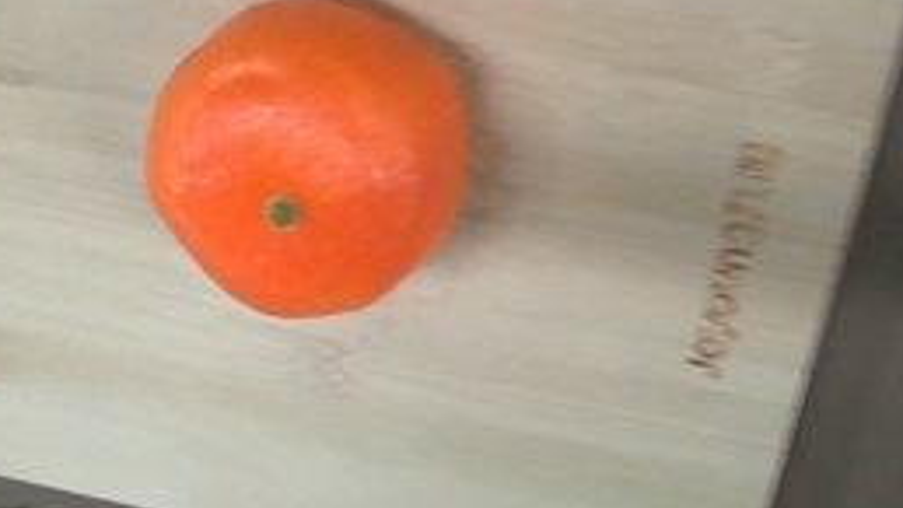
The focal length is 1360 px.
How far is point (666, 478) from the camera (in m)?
0.384
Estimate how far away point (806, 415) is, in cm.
38.3
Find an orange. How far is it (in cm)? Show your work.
Position in the image: (313, 134)
Edge pixels: (201, 262), (426, 37)
Size in pixels = √((426 - 201)² + (262 - 37)²) = 318 px
Physical size ≈ 7.5 cm
Depth = focal length × physical size / size in pixels = 1360 × 7.5 / 318 = 32.1 cm
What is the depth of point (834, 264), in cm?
35.6
